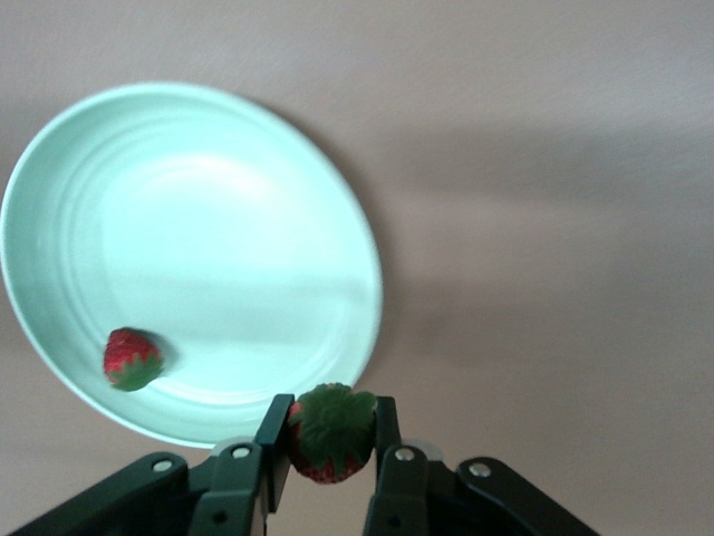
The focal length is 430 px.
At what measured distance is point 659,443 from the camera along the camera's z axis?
0.852ft

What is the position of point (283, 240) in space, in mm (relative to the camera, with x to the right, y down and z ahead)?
(-41, -17, 231)

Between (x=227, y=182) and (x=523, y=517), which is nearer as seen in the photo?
(x=523, y=517)

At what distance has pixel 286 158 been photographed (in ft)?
0.680

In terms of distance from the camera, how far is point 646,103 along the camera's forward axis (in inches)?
7.85

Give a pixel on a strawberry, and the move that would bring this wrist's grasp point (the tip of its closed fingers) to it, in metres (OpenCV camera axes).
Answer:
[331, 429], offset (0.001, -0.013, -0.029)

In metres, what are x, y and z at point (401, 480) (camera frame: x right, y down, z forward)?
(0.010, 0.051, 0.105)

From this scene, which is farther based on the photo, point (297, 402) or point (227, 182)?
point (227, 182)

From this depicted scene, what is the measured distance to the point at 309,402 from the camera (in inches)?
5.60

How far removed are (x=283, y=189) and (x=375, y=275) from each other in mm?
64

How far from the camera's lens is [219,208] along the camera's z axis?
228 mm

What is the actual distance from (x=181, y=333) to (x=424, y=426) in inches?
6.22

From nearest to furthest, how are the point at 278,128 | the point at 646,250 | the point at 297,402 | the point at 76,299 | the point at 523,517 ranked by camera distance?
the point at 523,517, the point at 297,402, the point at 278,128, the point at 646,250, the point at 76,299

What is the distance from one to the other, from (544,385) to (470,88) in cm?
17.1

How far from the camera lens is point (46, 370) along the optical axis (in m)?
0.279

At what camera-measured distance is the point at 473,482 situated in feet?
0.344

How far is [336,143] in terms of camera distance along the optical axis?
8.52 inches

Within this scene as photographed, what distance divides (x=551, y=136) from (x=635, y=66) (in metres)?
0.045
